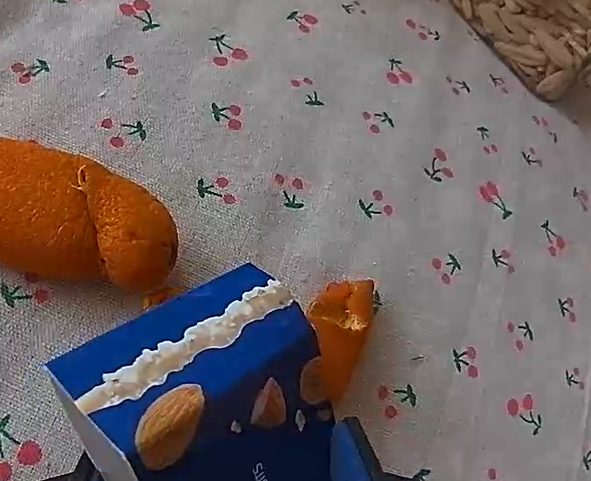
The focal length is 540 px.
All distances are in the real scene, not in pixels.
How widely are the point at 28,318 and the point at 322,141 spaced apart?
0.12m

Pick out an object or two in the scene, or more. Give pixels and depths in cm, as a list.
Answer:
- smaller peel scrap (344,326): 14.6 cm

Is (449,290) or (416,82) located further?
(416,82)

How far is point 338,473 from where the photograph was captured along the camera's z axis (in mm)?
103

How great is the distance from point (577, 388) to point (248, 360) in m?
0.16

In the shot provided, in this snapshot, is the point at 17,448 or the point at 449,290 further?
the point at 449,290

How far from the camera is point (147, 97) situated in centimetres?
16.9

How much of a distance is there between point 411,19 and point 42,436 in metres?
0.24

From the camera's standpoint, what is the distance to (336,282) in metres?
0.17

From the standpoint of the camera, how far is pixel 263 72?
7.63 inches

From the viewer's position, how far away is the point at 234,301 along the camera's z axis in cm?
10.8

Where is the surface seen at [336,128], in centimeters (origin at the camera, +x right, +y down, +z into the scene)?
(1.6, -4.1, 19.5)

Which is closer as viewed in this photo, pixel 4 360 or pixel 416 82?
pixel 4 360

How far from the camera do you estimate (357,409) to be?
15.2 centimetres

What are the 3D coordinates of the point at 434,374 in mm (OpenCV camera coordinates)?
(46, 42, 169)

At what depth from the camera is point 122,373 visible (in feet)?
0.30

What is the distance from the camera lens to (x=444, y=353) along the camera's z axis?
174mm

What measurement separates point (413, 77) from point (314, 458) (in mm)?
175
